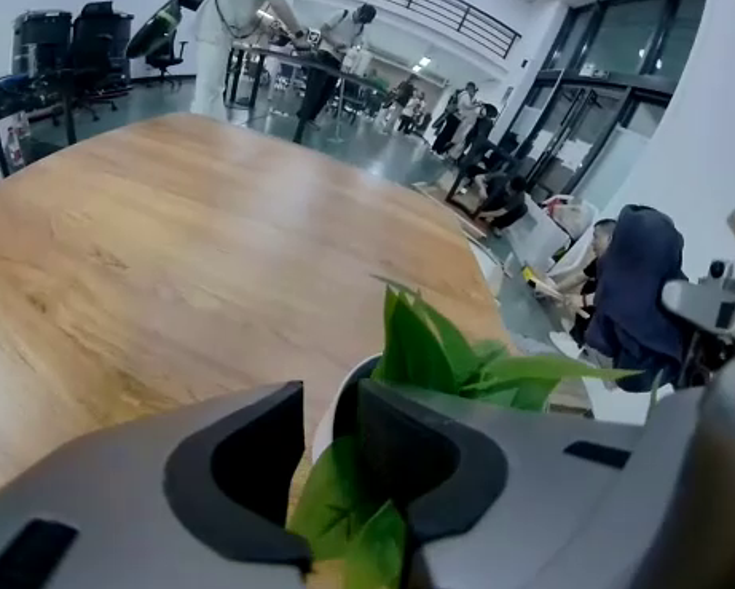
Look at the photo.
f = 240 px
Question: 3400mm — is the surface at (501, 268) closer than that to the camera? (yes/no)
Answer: Yes

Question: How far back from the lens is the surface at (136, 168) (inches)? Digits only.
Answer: 11.5

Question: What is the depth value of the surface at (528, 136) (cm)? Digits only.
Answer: 349.8

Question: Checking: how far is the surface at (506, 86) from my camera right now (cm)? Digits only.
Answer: 383.0

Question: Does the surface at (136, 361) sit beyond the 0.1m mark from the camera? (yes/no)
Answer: Yes

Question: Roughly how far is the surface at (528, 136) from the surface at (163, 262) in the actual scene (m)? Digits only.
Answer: 5.360

